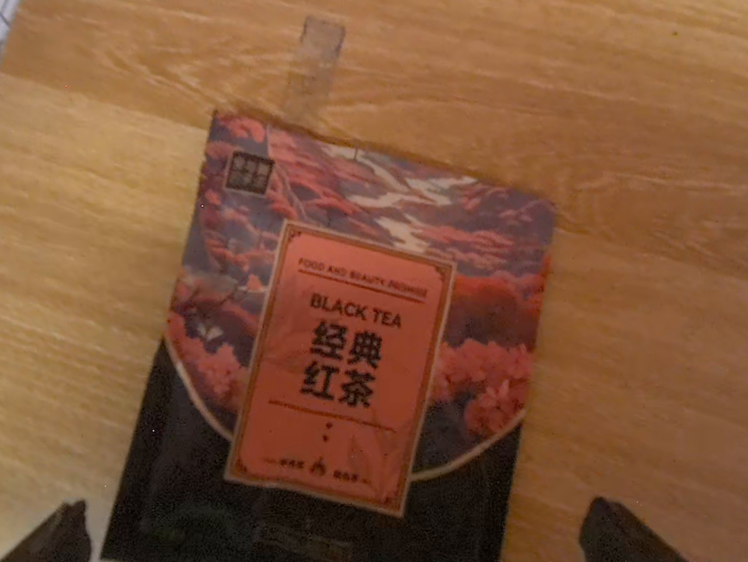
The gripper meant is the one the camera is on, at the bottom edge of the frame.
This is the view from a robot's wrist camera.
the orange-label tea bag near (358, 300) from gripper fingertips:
1.7 in
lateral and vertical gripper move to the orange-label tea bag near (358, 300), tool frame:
0.1 in right, 1.1 in up
